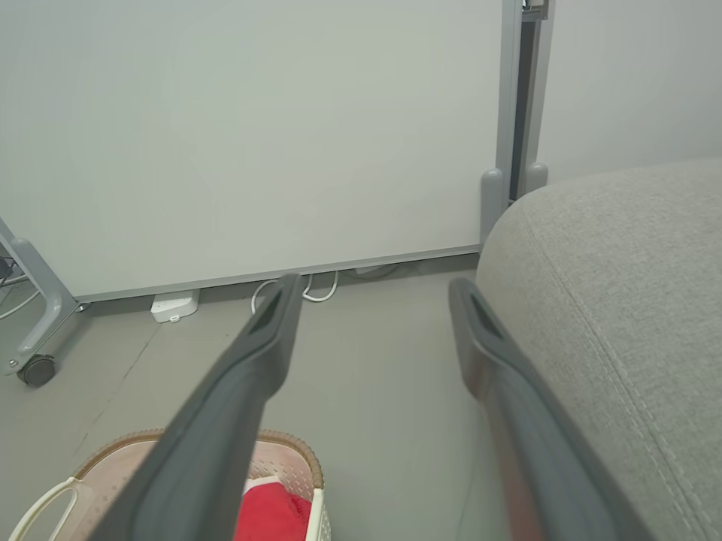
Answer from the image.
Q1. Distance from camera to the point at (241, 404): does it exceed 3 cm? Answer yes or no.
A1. yes

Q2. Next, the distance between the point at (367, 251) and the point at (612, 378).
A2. approximately 58.9 cm

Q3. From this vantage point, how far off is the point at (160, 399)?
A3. approximately 67.6 cm

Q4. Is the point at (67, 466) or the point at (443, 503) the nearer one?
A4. the point at (443, 503)

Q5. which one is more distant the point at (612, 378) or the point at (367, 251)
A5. the point at (367, 251)

